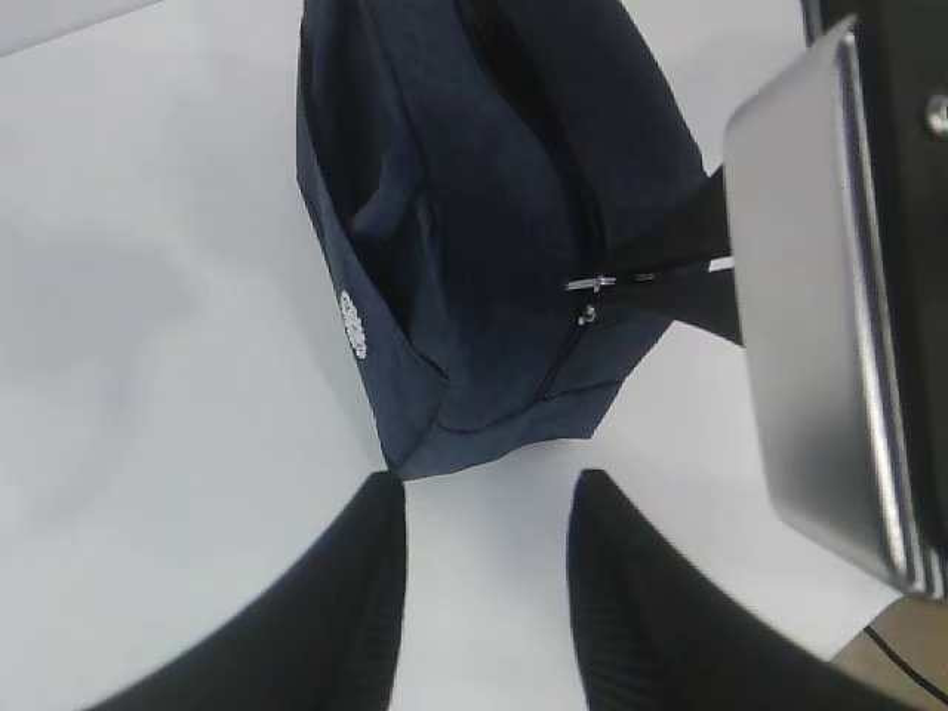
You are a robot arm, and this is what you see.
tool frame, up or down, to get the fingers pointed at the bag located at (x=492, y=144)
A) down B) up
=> B) up
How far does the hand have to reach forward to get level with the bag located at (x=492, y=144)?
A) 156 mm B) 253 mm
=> A) 156 mm
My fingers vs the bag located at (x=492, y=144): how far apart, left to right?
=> 3 mm right.
